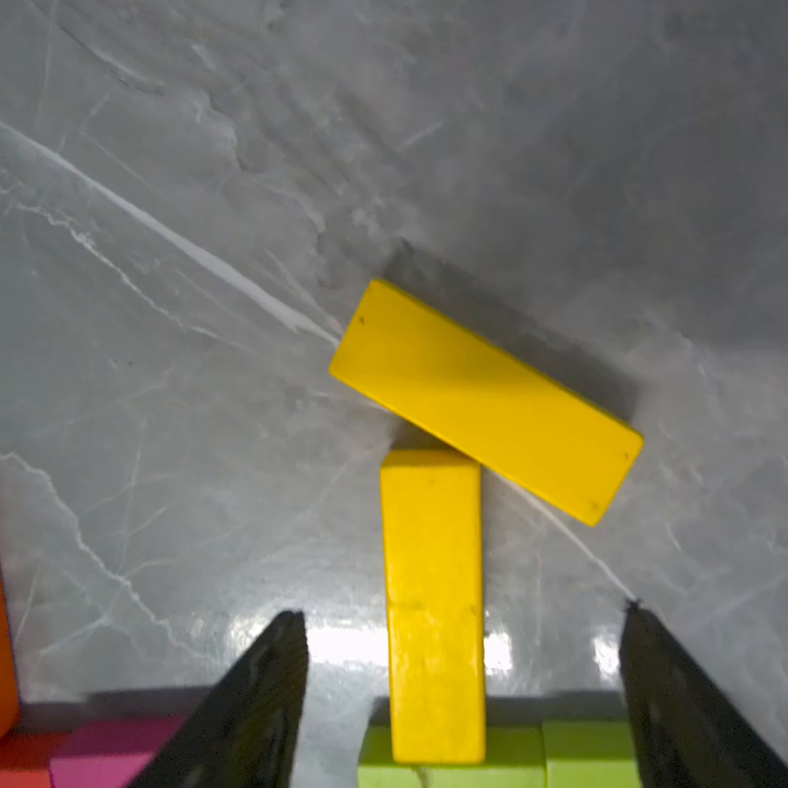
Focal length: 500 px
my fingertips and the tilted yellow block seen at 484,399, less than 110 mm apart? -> yes
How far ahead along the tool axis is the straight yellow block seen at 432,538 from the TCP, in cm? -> 4.9 cm
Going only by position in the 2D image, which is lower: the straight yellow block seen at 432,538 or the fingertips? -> the fingertips
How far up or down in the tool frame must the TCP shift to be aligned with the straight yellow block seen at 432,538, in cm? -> 2.4 cm down
